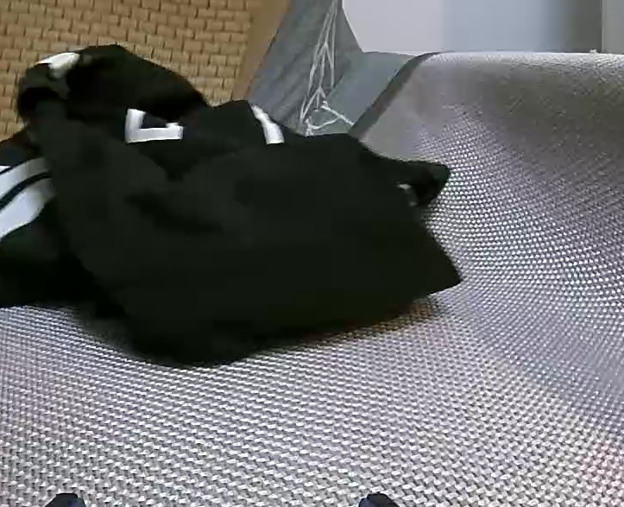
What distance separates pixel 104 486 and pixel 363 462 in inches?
2.71

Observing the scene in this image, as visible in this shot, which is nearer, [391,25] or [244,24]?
[244,24]

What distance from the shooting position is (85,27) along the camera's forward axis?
0.514 metres

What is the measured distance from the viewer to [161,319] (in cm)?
22.9

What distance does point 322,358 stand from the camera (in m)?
0.231

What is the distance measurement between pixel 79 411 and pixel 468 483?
0.379ft

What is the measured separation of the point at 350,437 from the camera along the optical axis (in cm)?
17.6

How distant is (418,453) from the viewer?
17.2cm

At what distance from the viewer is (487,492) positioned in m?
0.154

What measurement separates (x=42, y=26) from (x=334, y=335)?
1.351 ft

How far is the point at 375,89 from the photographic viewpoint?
1.940 feet

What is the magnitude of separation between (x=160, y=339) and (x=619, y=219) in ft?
0.728

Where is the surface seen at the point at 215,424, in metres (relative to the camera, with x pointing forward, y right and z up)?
(0.179, -0.028, -0.049)

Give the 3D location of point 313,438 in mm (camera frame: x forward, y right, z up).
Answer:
(175, 1, -51)

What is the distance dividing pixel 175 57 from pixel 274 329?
0.382 meters

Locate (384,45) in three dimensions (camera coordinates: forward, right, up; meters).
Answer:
(0.807, 0.098, 0.272)

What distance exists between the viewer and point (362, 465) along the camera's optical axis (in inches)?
6.47

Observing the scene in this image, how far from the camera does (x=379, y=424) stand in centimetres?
18.5

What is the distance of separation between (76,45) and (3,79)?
0.228 ft
